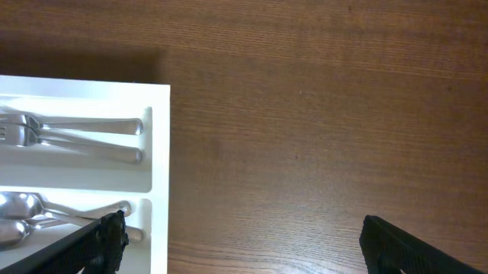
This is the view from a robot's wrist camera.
lateral correction for the spoon at (20, 205):
left
forward reach from the fingertips to the spoon at (20, 205):
6in
the fork at (17, 135) separation from fingertips:
13in
